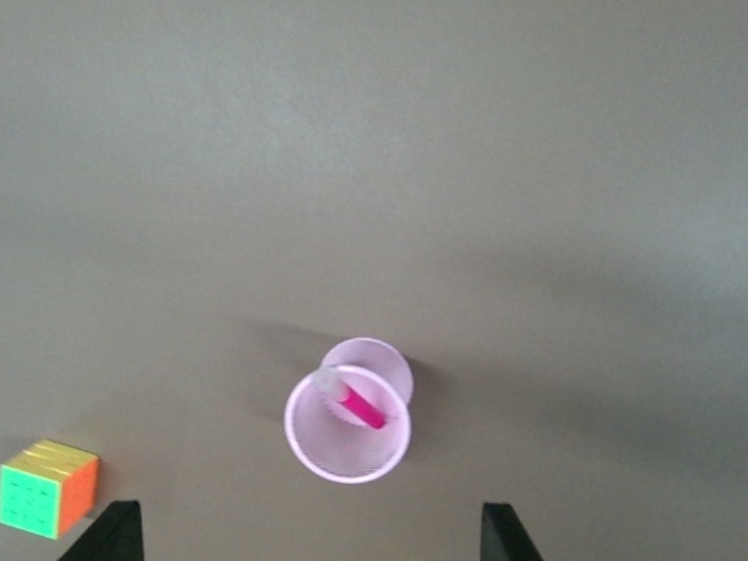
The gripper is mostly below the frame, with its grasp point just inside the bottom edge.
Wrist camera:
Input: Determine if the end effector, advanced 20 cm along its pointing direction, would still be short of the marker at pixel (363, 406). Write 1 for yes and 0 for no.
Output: 1
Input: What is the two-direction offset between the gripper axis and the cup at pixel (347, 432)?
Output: 0.9 cm right and 6.2 cm down.
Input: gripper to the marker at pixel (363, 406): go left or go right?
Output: Right.
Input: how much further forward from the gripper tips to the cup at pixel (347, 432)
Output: ~32.5 cm.
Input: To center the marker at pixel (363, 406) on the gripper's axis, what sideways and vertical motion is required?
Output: 2.2 cm right and 3.2 cm down.
